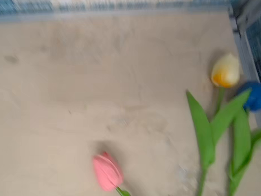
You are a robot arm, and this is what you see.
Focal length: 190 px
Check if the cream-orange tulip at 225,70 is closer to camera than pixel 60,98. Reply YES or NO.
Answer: NO
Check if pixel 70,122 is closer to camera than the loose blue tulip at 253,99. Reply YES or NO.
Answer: YES
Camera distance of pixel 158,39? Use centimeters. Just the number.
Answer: 36.2
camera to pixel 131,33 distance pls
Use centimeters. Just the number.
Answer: 35.4
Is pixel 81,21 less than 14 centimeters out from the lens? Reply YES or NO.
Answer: NO
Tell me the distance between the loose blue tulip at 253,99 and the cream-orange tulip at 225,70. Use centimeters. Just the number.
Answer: 5.0
